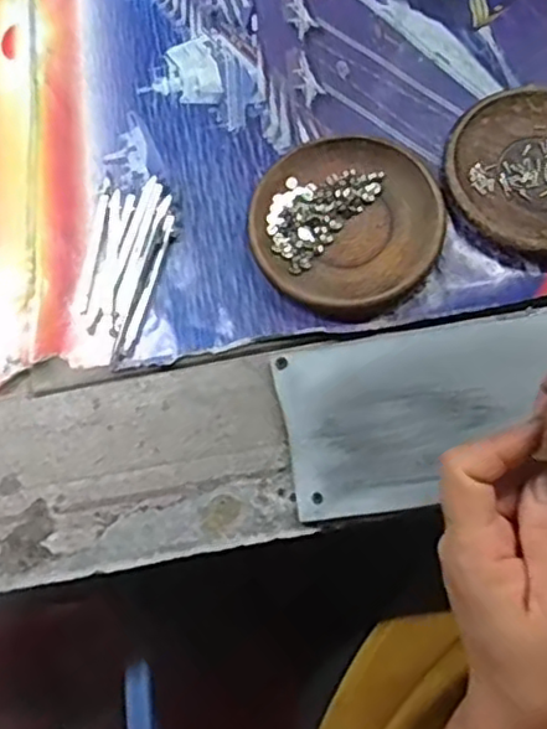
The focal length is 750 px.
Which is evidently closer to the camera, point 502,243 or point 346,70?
point 502,243

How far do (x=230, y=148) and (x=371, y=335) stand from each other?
15.7cm

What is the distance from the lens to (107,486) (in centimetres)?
42.8

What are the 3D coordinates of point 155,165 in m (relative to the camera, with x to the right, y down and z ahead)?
(-0.076, -0.129, 0.481)

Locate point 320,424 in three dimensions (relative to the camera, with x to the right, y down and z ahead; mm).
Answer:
(26, 32, 415)

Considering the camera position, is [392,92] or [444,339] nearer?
[444,339]

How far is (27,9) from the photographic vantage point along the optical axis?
519 millimetres

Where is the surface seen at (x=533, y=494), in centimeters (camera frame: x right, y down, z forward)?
(11.1, 5.4, 32.0)

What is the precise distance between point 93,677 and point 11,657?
5.9 centimetres

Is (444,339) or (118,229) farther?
(118,229)

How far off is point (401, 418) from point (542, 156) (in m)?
0.187

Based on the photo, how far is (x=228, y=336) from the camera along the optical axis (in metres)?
0.441

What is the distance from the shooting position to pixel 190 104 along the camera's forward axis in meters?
0.492

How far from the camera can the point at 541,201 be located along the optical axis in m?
0.436

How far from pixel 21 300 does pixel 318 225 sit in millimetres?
185

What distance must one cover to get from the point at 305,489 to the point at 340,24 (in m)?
0.312

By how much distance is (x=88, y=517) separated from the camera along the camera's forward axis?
424mm

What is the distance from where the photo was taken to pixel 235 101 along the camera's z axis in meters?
0.489

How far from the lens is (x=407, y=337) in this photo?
0.423 meters

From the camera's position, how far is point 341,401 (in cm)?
41.7

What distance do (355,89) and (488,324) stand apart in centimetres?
18.2
